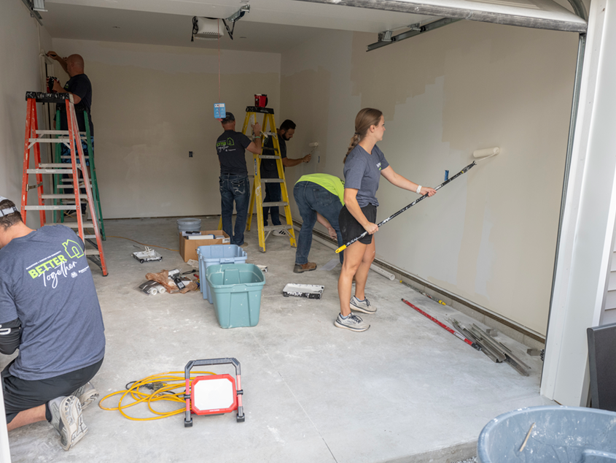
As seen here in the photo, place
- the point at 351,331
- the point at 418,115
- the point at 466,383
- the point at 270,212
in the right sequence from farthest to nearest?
1. the point at 270,212
2. the point at 418,115
3. the point at 351,331
4. the point at 466,383

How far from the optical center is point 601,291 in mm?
2121

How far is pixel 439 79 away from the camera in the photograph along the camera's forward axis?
364cm

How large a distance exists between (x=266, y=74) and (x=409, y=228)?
437 centimetres

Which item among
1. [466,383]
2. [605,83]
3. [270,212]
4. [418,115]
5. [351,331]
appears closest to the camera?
[605,83]

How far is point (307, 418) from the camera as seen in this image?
2.10 m

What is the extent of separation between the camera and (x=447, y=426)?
2.10 m

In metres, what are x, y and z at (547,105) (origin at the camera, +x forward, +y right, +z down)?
(2.76, 1.44, -0.76)

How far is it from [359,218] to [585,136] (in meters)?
1.24

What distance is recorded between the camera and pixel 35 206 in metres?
3.51

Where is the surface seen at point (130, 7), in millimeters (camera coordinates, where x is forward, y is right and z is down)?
(2561, -1039, -1304)

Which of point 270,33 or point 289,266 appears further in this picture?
point 270,33

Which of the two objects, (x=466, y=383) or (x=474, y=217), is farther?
(x=474, y=217)

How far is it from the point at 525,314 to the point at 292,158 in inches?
174

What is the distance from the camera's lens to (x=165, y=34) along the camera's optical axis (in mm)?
5955

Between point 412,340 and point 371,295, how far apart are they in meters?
0.87

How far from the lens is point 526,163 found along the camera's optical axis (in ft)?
9.56

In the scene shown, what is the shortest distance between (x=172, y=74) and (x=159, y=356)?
5.38 m

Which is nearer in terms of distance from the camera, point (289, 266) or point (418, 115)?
point (418, 115)

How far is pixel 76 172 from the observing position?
12.5 ft

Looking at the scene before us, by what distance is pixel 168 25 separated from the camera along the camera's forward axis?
5.46 meters

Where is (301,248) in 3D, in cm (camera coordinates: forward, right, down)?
(442, -7, 17)

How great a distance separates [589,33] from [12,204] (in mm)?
2645
